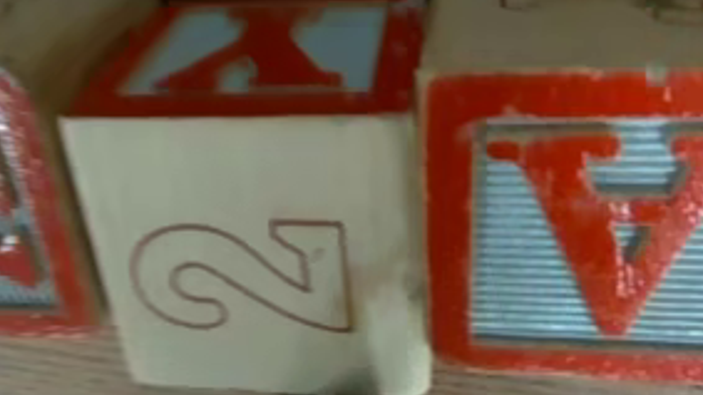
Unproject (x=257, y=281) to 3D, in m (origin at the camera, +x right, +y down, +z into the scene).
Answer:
(-0.009, 0.008, 0.074)

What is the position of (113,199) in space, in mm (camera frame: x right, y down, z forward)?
(-21, 0, 70)

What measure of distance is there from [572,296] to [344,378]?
24mm

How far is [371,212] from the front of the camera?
69 mm

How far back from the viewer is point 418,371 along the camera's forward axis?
7.8 cm

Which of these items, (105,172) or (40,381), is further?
(40,381)

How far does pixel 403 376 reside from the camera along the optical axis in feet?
0.259

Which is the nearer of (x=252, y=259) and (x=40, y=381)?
(x=252, y=259)

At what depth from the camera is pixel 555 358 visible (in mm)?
73

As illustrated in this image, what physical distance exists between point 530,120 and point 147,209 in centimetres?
3.3

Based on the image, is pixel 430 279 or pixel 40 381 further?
pixel 40 381

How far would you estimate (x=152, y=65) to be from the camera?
7.4 cm

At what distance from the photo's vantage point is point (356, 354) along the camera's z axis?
7.7 centimetres

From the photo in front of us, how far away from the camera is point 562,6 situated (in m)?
0.069

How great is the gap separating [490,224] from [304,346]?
0.074 feet

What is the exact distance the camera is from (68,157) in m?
0.071

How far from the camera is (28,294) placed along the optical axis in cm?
7.7

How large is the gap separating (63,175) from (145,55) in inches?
0.55

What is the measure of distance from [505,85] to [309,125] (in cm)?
1.6

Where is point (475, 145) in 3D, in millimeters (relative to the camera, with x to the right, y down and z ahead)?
(9, -4, 62)
